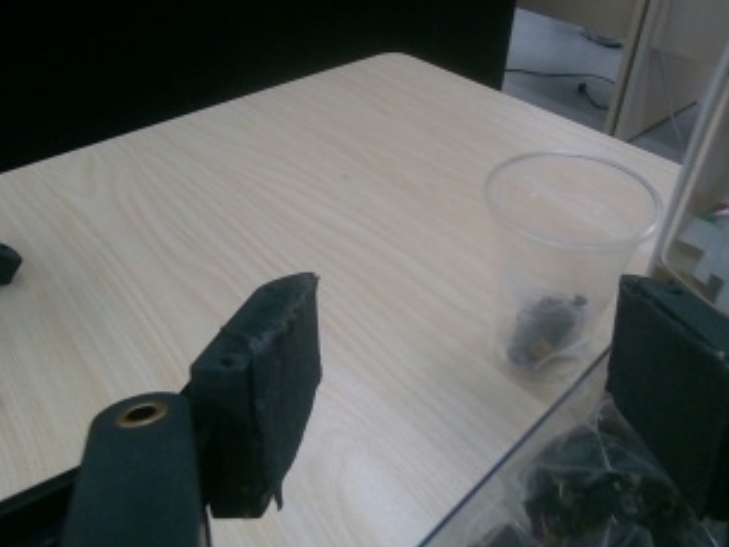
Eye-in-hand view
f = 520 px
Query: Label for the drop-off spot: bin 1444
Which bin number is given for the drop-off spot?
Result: Bin 1444
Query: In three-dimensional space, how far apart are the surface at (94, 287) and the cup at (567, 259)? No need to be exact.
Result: 28 cm
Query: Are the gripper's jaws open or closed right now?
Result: The gripper is open, with a wide gap between its two jaws.
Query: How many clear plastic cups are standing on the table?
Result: There is one clear plastic cup on the table.
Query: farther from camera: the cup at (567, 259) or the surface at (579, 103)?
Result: the surface at (579, 103)
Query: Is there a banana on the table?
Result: No, there isn't.
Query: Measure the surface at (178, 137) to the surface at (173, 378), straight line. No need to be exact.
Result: 26 cm
